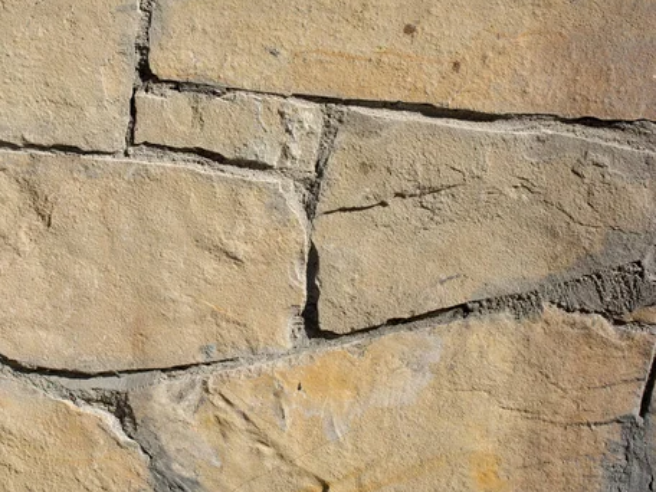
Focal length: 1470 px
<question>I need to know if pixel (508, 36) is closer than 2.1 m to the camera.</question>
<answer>Yes</answer>
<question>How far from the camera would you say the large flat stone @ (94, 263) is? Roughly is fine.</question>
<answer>1.3 m</answer>
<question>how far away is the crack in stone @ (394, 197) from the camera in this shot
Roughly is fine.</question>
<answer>1.3 m</answer>
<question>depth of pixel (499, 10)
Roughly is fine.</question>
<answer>1.3 m</answer>
